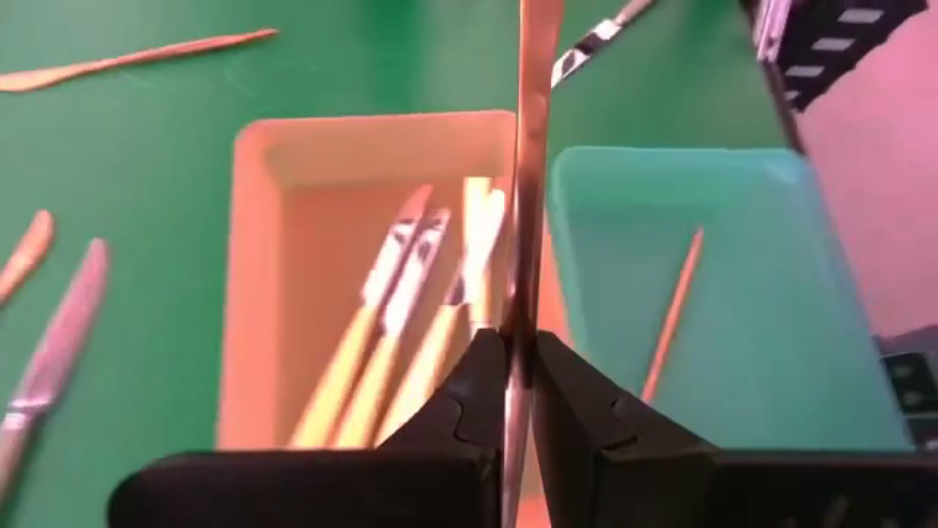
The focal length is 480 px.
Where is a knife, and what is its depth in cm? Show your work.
Pixel: (37, 393)
Edge pixels: (32, 358), (66, 376)
Apparent size = sqrt((66 - 32)^2 + (376 - 358)^2) = 38 px
Physical size ≈ 2.5 cm
Depth = focal length * physical size / apparent size = 480 * 2.5 / 38 = 31.6 cm
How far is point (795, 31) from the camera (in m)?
0.570
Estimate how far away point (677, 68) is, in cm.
45.4
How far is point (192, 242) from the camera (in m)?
0.339
